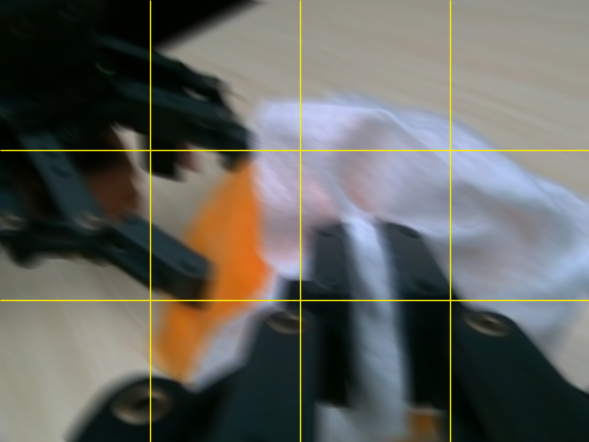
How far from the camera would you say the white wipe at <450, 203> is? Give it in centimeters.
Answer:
10.7 cm
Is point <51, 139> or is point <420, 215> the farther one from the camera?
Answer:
Point <51, 139>
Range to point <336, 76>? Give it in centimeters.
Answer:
38.7 cm
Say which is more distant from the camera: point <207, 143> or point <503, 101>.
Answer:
Point <503, 101>
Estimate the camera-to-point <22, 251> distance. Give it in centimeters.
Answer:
14.4 cm
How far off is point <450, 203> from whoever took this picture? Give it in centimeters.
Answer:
10.7 cm
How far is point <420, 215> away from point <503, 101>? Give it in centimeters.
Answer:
24.0 cm
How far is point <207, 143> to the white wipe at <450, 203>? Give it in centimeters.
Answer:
12.1 cm
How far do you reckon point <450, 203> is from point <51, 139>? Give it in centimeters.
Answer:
14.6 cm
